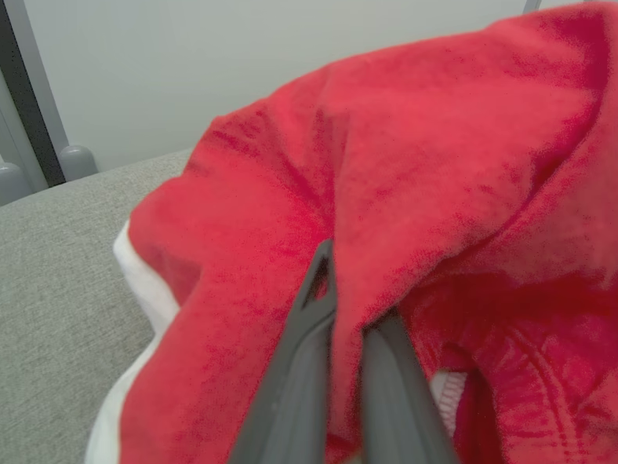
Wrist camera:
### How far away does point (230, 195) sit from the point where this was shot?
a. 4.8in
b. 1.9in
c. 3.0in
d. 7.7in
a.

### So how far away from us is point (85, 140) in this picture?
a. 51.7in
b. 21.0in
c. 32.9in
b.

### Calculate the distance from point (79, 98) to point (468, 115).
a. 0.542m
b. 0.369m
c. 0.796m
a.

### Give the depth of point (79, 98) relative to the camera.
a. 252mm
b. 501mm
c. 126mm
b.

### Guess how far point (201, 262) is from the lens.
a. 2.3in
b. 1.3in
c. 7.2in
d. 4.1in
d.

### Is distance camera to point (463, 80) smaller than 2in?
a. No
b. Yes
a.

